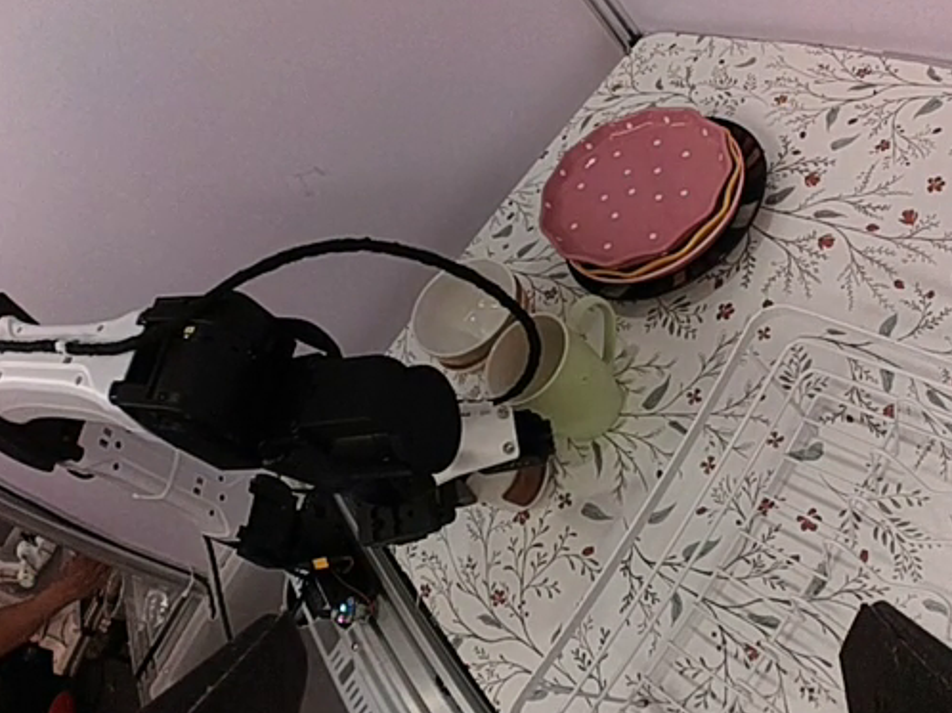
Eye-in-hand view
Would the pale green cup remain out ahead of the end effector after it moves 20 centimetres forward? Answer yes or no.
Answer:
yes
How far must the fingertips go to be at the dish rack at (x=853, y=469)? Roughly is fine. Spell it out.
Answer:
thirty-seven centimetres
